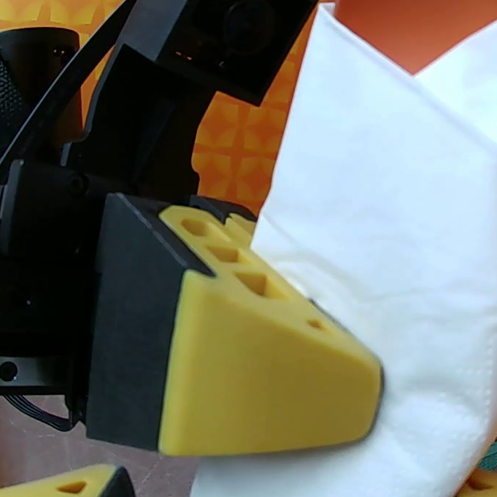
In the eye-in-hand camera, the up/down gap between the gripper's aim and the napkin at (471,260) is forty-nine millimetres up.
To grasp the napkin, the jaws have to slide right.
